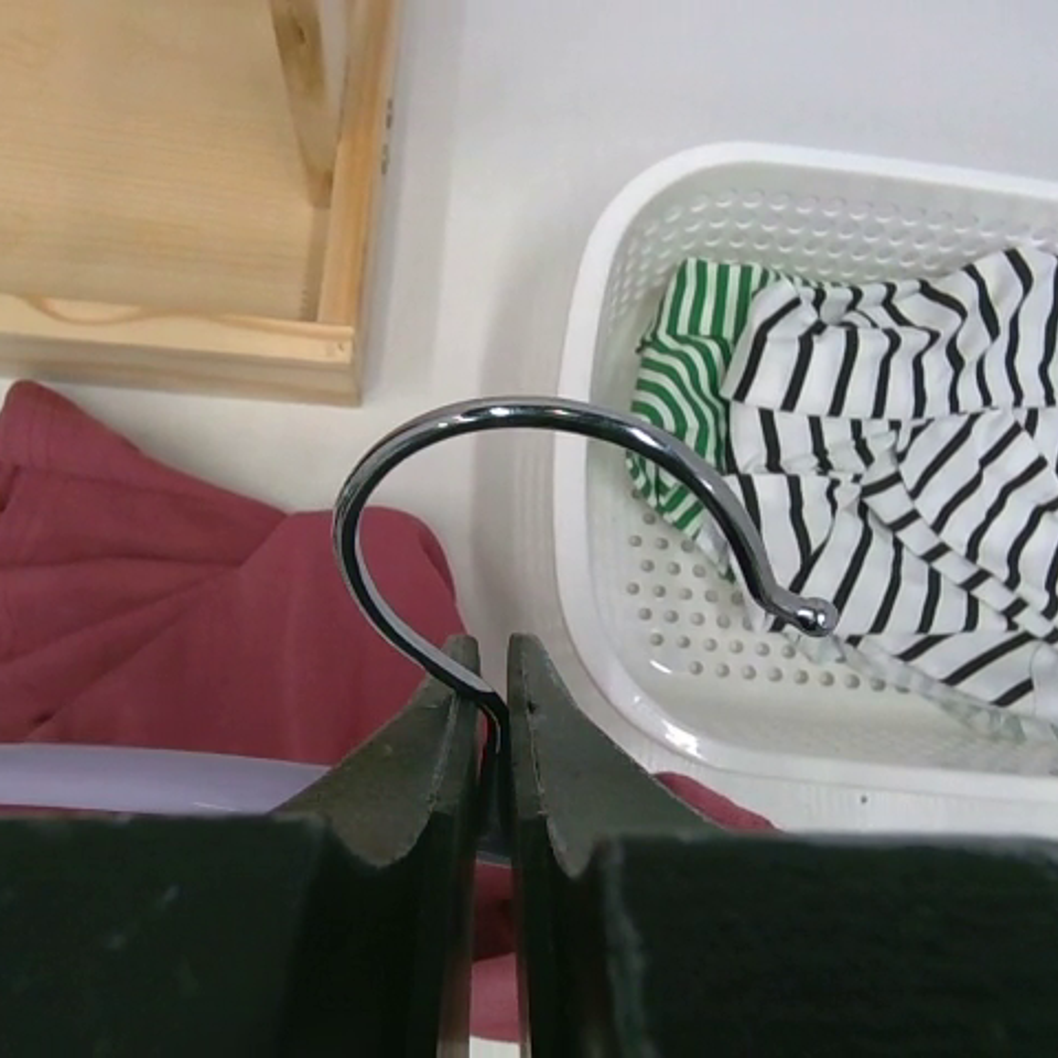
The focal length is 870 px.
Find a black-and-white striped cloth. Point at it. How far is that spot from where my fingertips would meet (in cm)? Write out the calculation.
Where the fingertips would meet: pixel (496, 653), depth ≈ 14.9 cm
Black-and-white striped cloth: pixel (981, 450), depth ≈ 37.4 cm
Ahead = object depth - fingertip depth = 37.4 - 14.9 = 22.5 cm
Right of the fingertips ≈ 20.6 cm
Down from the fingertips ≈ -5.8 cm
Total distance = √(ahead² + right² + down²) = √(22.5² + 20.6² + (-5.8)²) = 31.1 cm
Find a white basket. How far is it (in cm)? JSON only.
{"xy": [662, 638], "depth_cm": 38.0}
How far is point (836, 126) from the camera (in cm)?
44.5
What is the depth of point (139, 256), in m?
0.39
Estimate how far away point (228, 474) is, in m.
0.38
